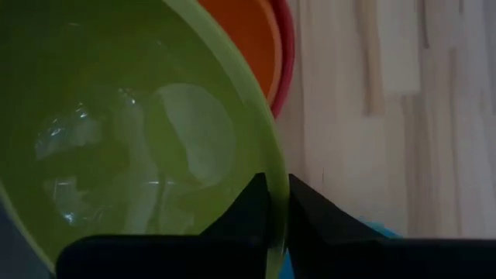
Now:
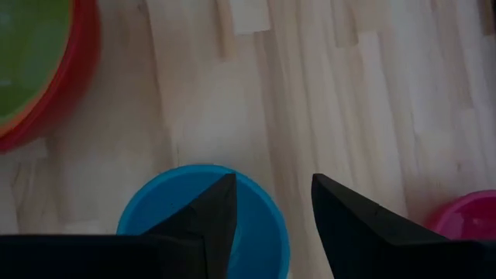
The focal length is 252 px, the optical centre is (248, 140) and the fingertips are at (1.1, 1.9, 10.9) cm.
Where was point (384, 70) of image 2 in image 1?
out of view
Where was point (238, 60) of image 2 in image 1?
[384, 119]
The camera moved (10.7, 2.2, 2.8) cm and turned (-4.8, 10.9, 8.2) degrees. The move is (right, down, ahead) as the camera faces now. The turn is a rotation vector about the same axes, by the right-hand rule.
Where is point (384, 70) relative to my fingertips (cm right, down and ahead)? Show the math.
Same point in image 1: out of view, so can't triangulate
Estimated depth ≈ 28.6 cm
Right of the camera ≈ 15.5 cm
Down from the camera ≈ -8.1 cm
Offset = (right, down, depth) − fingertips = (15.5, -8.1, 28.6) − (1.1, 1.9, 10.9) = (14.4, -10.0, 17.7) cm
Would the fingertips close on that exact spot? no
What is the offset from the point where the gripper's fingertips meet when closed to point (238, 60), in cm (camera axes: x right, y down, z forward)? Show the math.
Same point in image 1: (384, 119)
Lens distortion: small
Corrected for the turn = (384, 119) rotated by (4.8, -10.9, -8.2) degrees = (323, 85)
Disparity in x = 323 − 238 = 85 px
Pixels from centre = 323 − 248 = 75 px
Depth = (focal length × move right − pixels from centre × move ahead) ÷ disparity = (252 × 10.7 − 75 × 2.8) ÷ 85 = (2696.4 − 210) ÷ 85 = 2486.4 ÷ 85 = 29.3 cm
Right of the camera = (x − centre x) × depth ÷ focal length = (238 − 248) × 29.3 ÷ 252 = -1.2 cm
Down from the camera = (y − centre y) × depth ÷ focal length = (60 − 140) × 29.3 ÷ 252 = -9.3 cm
Offset = (right, down, depth) − fingertips = (-1.2, -9.3, 29.3) − (1.1, 1.9, 10.9) = (-2.3, -11.2, 18.4) cm
Would the fingertips close on that exact spot? no
